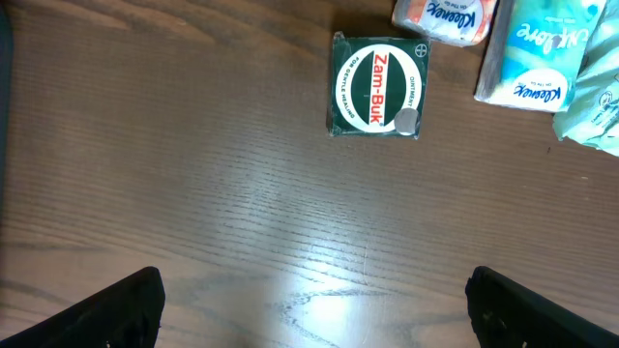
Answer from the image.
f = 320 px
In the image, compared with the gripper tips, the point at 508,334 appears lower.
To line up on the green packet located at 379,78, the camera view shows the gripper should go up.
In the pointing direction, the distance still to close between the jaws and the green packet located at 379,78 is 5.3 inches.
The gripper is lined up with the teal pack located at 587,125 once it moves 7.0 inches right and 0.5 inches up.
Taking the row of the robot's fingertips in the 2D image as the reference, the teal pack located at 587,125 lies above it.
